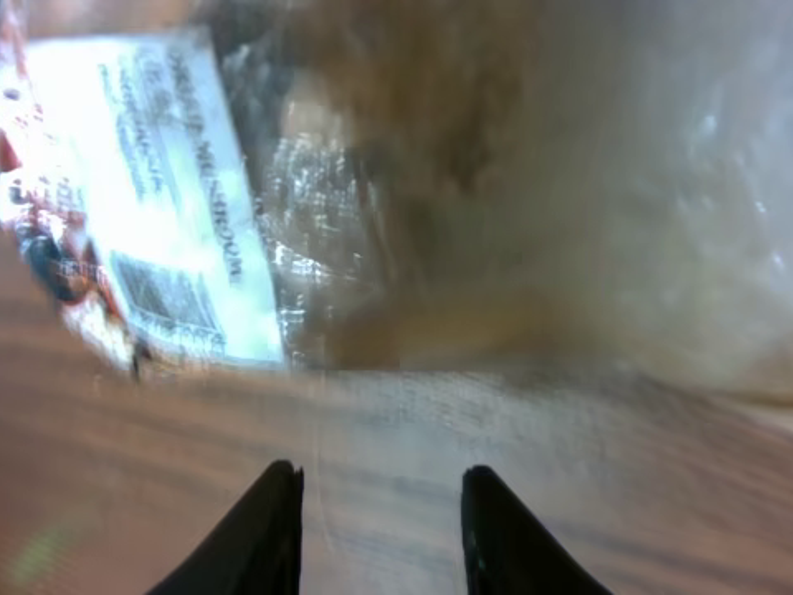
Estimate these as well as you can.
* **the label at (129,90) from fingertips, gripper axes:** left by 3.3 centimeters / up by 6.7 centimeters / back by 0.0 centimeters
